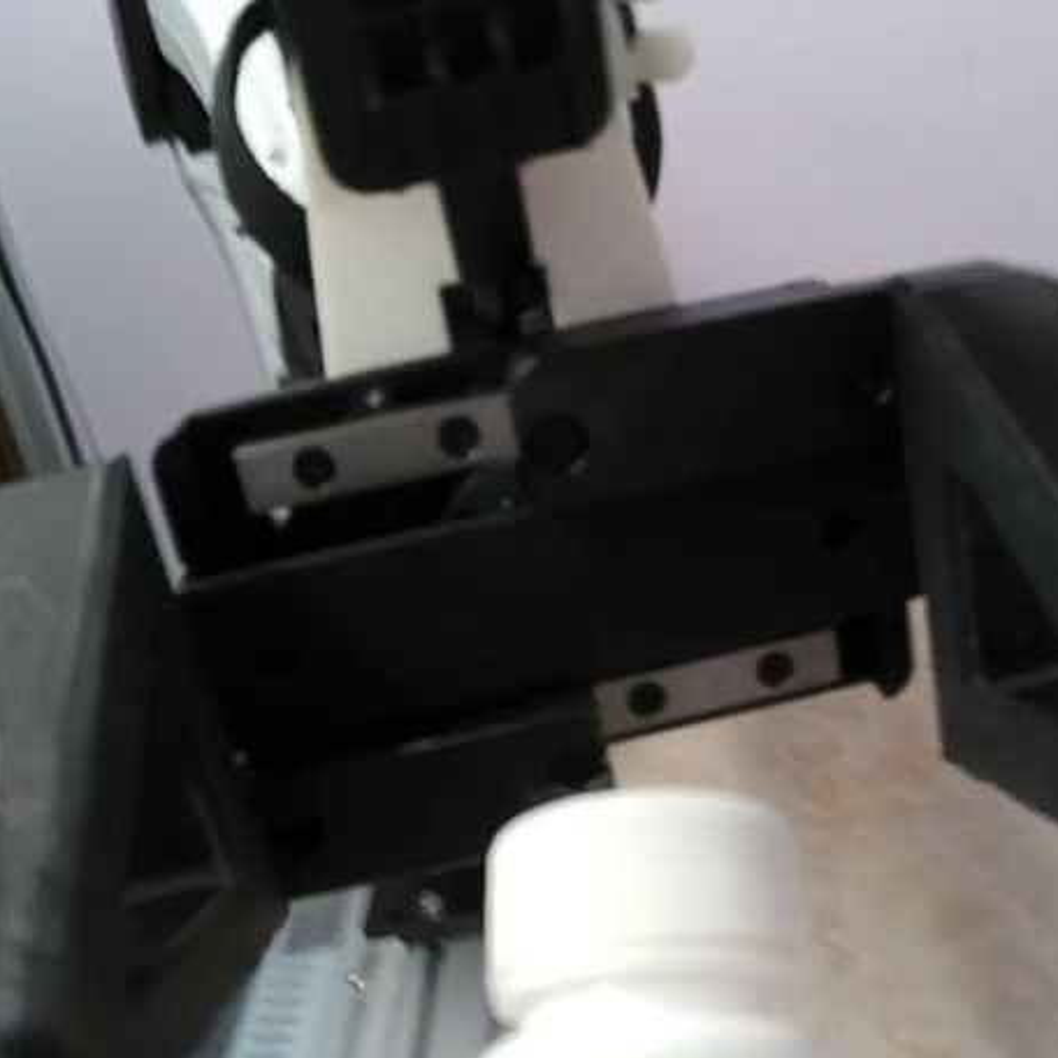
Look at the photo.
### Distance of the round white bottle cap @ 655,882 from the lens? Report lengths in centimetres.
8.3

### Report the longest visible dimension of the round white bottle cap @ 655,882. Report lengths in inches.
1.0

